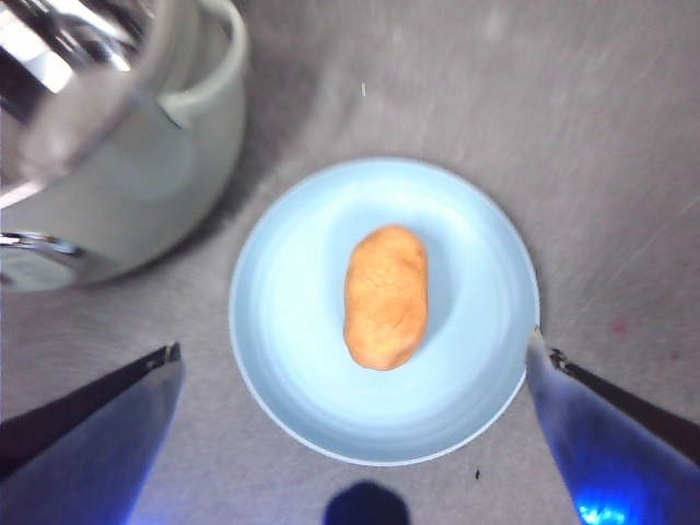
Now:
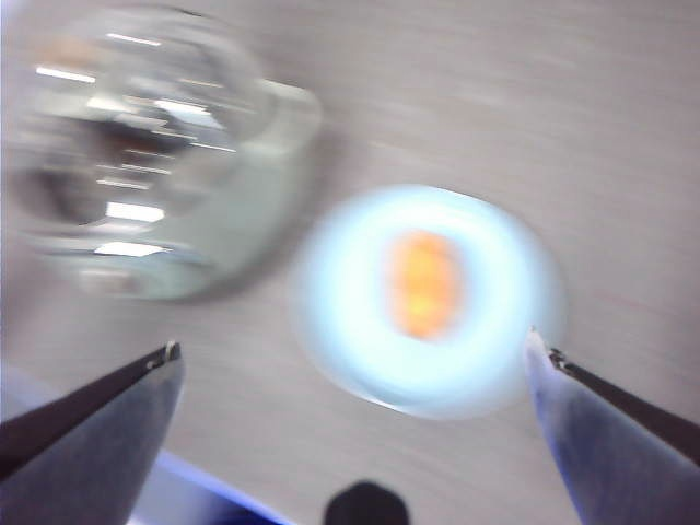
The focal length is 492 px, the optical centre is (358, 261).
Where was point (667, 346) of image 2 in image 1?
[677, 395]
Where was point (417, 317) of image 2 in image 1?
[381, 354]
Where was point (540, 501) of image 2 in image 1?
out of view
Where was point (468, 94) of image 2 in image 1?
[470, 28]
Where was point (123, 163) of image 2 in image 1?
out of view
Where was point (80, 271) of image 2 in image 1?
out of view
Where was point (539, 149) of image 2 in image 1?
[553, 118]
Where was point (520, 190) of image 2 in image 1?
[522, 173]
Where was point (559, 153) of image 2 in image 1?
[577, 126]
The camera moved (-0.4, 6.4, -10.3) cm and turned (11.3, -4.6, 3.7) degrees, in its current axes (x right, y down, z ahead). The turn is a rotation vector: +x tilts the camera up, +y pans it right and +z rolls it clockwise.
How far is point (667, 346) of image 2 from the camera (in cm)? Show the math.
In image 1: (677, 395)
Lens distortion: small
With the camera's turn undone = (677, 395) rotated by (-11.3, 4.6, -3.7) degrees = (777, 493)
Disparity in y = 493 − 346 = 147 px
Pixels from centre = 493 − 261 = 232 px
Depth = (focal length × move down − pixels from centre × move ahead) ÷ disparity = (492 × 6.4 − 232 × (-10.3)) ÷ 147 = (3148.8 − (-2389.6)) ÷ 147 = 5538.4 ÷ 147 = 37.7 cm
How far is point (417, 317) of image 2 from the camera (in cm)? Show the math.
In image 1: (381, 354)
Lens distortion: small
With the camera's turn undone = (381, 354) rotated by (-11.3, 4.6, -3.7) degrees = (433, 458)
Disparity in y = 458 − 317 = 141 px
Pixels from centre = 458 − 261 = 197 px
Depth = (focal length × move down − pixels from centre × move ahead) ÷ disparity = (492 × 6.4 − 197 × (-10.3)) ÷ 141 = (3148.8 − (-2029.1)) ÷ 141 = 5177.9 ÷ 141 = 36.7 cm
